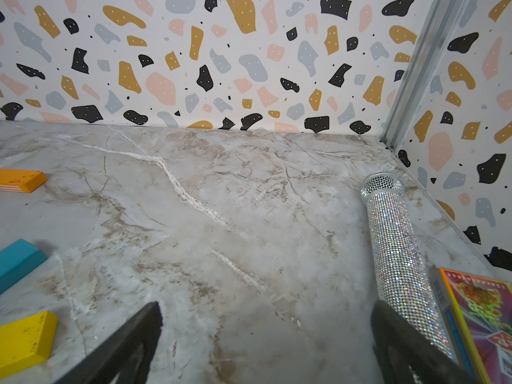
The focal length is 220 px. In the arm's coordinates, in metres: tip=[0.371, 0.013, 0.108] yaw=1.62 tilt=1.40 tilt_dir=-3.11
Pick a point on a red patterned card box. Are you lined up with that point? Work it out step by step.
Red patterned card box: pixel (496, 325)
Going straight down, the gripper lands at: (259, 382)
Error right in the picture ≈ 0.181 m
Error up in the picture ≈ 0.029 m
Picture right, in the arm's axes = (cos(yaw), sin(yaw)) = (cos(1.62), sin(1.62)) = (-0.049, 0.999)
Picture up, in the arm's axes = (-sin(yaw), cos(yaw)) = (-0.999, -0.049)
Move = error right × picture right + error up × picture up = 0.181 × (-0.049, 0.999) + 0.029 × (-0.999, -0.049) = (-0.038, 0.179) m
Goal = tip + move = (0.371, 0.013) + (-0.038, 0.179) = (0.333, 0.192) m
Distance to move = √((-0.038)² + 0.179²) = 0.183 m
Lined up (within 0.02 m)? 0.183 ≥ 0.02, so no
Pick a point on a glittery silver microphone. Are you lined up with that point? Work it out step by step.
Glittery silver microphone: pixel (396, 248)
Going straight down, the gripper lands at: (259, 382)
Error right in the picture ≈ 0.123 m
Error up in the picture ≈ 0.084 m
Picture right, in the arm's axes = (cos(yaw), sin(yaw)) = (cos(1.62), sin(1.62)) = (-0.049, 0.999)
Picture up, in the arm's axes = (-sin(yaw), cos(yaw)) = (-0.999, -0.049)
Move = error right × picture right + error up × picture up = 0.123 × (-0.049, 0.999) + 0.084 × (-0.999, -0.049) = (-0.090, 0.119) m
Goal = tip + move = (0.371, 0.013) + (-0.090, 0.119) = (0.281, 0.132) m
Distance to move = √((-0.090)² + 0.119²) = 0.149 m
Lined up (within 0.02 m)? 0.149 ≥ 0.02, so no
